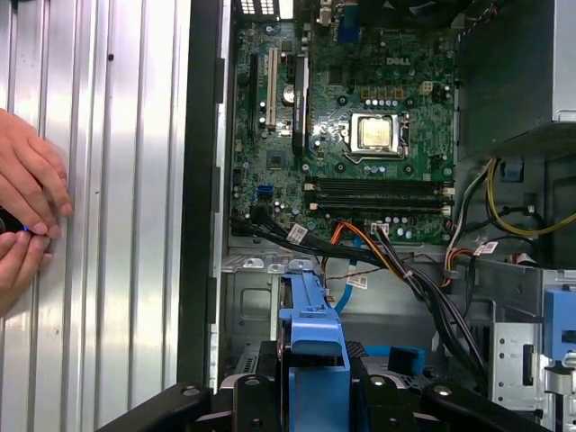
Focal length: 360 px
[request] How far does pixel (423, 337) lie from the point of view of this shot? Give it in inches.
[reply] About 16.2 inches.
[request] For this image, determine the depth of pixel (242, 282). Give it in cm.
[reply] About 41.3 centimetres.
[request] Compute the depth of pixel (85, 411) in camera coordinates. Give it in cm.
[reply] About 42.0 centimetres.
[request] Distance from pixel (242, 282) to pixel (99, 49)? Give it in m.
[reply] About 0.331 metres.
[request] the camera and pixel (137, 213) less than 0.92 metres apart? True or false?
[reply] True.
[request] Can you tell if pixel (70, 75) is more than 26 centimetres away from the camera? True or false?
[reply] True.
